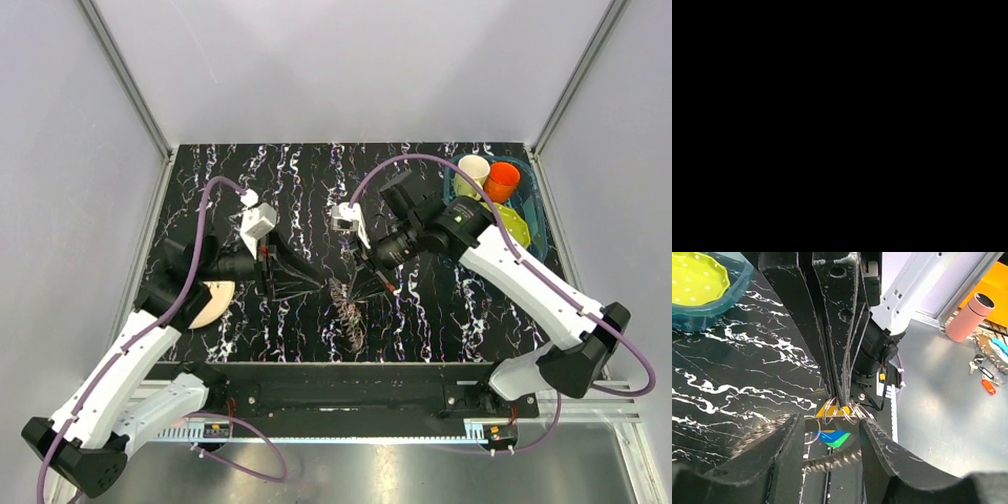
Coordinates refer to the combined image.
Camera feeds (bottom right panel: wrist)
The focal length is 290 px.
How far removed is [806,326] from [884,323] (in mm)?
362

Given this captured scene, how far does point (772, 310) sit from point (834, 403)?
0.513 metres

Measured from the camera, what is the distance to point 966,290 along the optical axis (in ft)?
2.651

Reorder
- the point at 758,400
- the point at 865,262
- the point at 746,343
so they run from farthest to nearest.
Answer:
the point at 746,343
the point at 758,400
the point at 865,262

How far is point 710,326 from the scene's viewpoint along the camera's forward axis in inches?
22.77

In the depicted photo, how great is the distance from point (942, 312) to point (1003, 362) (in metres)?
0.238

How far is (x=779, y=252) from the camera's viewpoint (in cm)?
14.4

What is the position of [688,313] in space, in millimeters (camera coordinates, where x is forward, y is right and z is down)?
(492, -263, -112)

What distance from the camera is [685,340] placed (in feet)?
1.776

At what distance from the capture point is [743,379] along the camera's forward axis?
1.745ft

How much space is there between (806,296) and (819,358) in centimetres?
4.8

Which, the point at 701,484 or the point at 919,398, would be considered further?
the point at 919,398

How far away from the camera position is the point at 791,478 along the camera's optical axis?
11.3 centimetres

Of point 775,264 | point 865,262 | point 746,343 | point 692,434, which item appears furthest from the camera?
point 746,343

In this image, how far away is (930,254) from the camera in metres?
0.429

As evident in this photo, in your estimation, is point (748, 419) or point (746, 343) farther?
point (746, 343)

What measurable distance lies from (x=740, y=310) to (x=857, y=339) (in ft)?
1.633

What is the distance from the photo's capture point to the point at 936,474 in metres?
0.074

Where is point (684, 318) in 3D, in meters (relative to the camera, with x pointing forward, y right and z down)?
(0.520, -0.286, -0.111)

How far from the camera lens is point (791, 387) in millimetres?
558

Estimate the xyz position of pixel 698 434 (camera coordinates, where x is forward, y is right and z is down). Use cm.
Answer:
(44.4, -22.6, 8.9)

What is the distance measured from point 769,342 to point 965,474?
491mm

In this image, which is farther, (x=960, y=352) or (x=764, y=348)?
(x=960, y=352)
